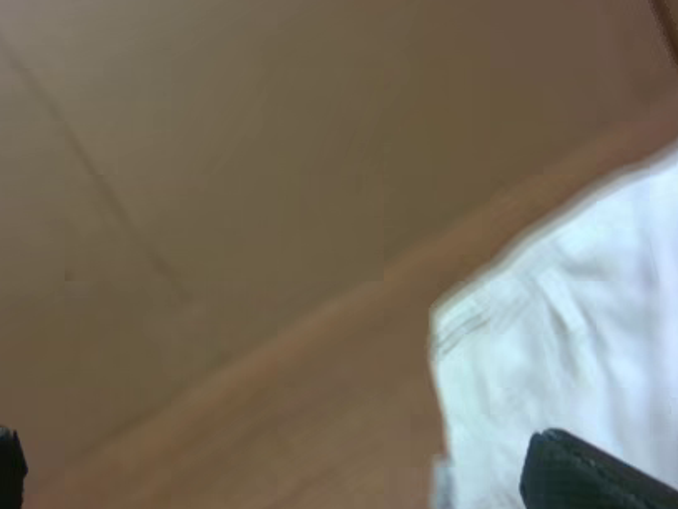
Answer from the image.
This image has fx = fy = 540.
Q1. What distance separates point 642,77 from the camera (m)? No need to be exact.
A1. about 0.71 m

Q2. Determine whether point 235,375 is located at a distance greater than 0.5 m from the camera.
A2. yes

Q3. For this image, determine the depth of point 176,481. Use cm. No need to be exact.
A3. about 54 cm

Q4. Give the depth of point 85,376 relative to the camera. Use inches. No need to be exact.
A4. about 26 in

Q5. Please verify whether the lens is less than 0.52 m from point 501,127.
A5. no

